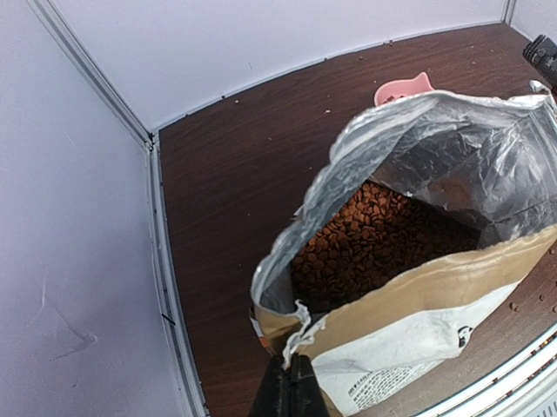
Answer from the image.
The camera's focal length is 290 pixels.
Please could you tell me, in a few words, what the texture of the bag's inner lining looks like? Shiny, crinkled and foil-like.
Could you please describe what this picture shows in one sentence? A large open bag with a silvery lining, filled with small reddish-brown pieces that look like dry pet food, stands on a dark wood-look surface enclosed by pale panels, with a pink scoop or cup behind it and the dark tip of a gripper at the bottom edge.
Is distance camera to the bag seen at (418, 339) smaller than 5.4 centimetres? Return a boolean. False
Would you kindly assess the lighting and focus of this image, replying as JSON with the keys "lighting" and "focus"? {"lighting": "bright enough to see the scene clearly, with shadow inside the bag", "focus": "mostly clear, slightly soft in fine detail"}
